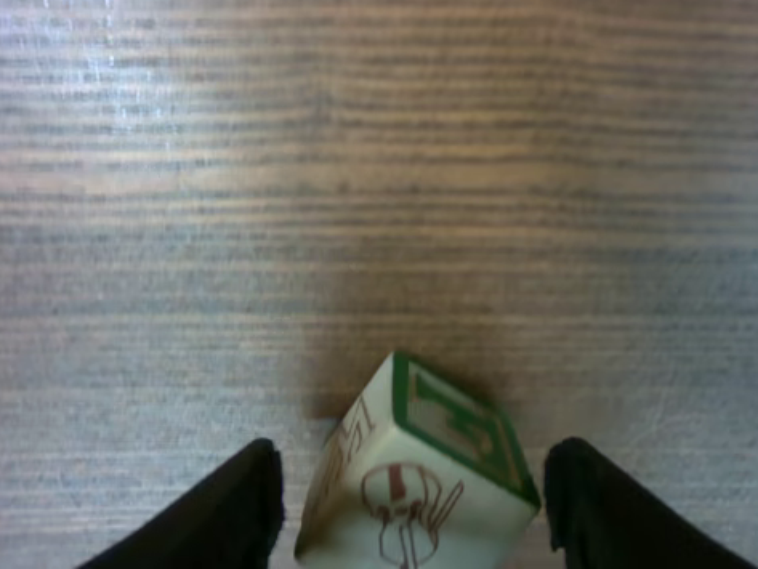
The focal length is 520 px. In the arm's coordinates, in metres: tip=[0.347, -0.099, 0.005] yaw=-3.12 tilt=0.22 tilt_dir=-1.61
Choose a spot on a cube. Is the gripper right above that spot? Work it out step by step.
Cube: at (423, 497)
Going straight down, the gripper lands at: (418, 465)
Error right in the image: about 0.001 m
Error up in the image: about 0.002 m
Image right, in the arm's axes = (cos(yaw), sin(yaw)) = (cos(-3.12), sin(-3.12)) = (-1.000, -0.022)
Image up, in the arm's axes = (-sin(yaw), cos(yaw)) = (0.022, -1.000)
Move = error right * image right + error up * image up = 0.001 * (-1.000, -0.022) + 0.002 * (0.022, -1.000) = (-0.001, -0.002) m
New position = tip + move = (0.347, -0.099) + (-0.001, -0.002) = (0.346, -0.101) m
Distance to move = sqrt((-0.001)^2 + (-0.002)^2) = 0.002 m
Lined up (within 0.02 m)? 0.002 < 0.02, so yes
